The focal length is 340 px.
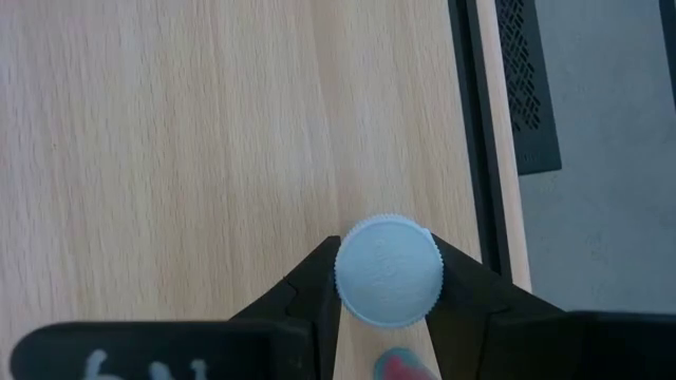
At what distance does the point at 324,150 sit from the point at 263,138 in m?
0.027

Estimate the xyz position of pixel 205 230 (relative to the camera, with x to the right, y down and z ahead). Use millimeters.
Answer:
(-56, 16, 140)

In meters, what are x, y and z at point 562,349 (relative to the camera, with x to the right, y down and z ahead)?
(0.028, 0.020, 0.043)

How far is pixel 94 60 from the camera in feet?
0.448

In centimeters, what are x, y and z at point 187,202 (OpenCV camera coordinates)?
(-6.3, 0.4, 13.9)

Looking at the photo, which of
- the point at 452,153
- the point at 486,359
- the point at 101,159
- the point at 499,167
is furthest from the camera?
the point at 499,167

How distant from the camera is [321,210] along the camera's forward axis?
14.8 cm

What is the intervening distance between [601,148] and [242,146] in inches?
57.27

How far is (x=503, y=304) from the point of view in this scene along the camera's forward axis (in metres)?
0.062

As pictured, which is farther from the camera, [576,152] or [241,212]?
[576,152]

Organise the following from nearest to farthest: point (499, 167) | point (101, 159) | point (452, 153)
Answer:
point (101, 159), point (452, 153), point (499, 167)

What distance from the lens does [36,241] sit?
13.0cm

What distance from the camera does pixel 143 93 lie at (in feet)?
0.456

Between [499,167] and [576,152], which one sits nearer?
[499,167]

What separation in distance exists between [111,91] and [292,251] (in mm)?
98

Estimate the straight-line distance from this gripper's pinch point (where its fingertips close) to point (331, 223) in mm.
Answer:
42

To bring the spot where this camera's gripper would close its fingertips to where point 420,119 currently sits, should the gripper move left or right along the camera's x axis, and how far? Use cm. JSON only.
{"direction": "right", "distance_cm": 2.6}

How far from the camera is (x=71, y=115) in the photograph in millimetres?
134

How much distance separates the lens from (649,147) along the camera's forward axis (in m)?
1.252

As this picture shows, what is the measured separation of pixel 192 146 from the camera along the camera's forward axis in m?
0.141

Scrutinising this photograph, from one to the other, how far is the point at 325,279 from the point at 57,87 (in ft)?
0.448

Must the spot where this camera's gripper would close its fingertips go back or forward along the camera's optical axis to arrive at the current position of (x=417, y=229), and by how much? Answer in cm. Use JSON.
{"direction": "back", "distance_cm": 2.5}

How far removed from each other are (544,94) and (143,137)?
0.565m

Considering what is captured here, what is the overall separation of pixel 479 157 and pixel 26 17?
212 mm

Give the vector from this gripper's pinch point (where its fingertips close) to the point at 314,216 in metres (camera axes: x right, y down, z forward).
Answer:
(-0.022, -0.008, 0.038)

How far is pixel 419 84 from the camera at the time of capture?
0.159 meters

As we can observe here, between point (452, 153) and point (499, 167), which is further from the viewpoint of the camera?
point (499, 167)
